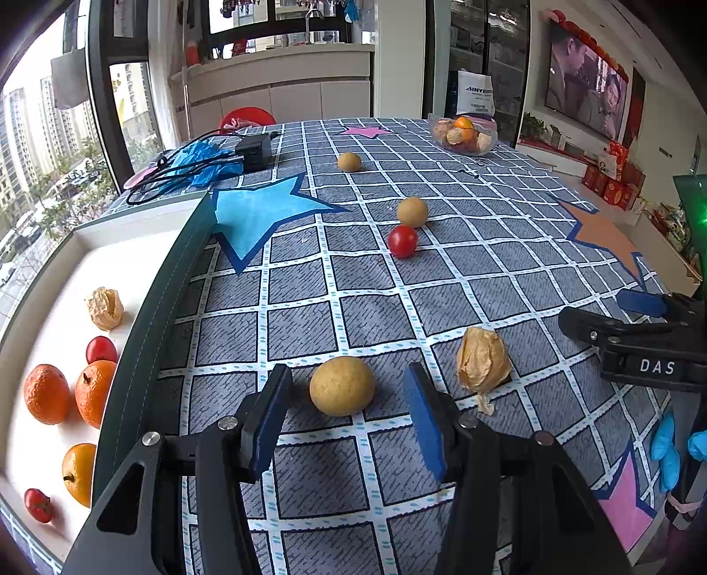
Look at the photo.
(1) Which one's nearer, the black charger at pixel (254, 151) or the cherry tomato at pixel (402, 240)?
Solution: cherry tomato
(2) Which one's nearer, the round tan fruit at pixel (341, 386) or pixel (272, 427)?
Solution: pixel (272, 427)
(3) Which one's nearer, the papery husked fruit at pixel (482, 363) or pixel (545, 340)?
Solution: papery husked fruit at pixel (482, 363)
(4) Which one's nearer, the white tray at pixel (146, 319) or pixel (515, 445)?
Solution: pixel (515, 445)
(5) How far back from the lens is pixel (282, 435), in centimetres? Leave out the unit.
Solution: 10.8
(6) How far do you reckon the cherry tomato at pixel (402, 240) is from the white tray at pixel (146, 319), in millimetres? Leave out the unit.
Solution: 164
